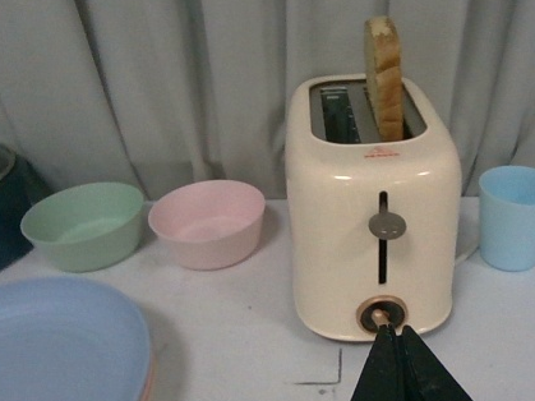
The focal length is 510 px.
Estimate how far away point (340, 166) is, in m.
0.342
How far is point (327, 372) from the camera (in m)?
0.394
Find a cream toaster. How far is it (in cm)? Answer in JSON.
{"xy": [372, 202], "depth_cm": 34.0}
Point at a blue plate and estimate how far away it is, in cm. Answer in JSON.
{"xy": [36, 363], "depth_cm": 40.2}
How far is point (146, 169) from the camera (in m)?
0.584
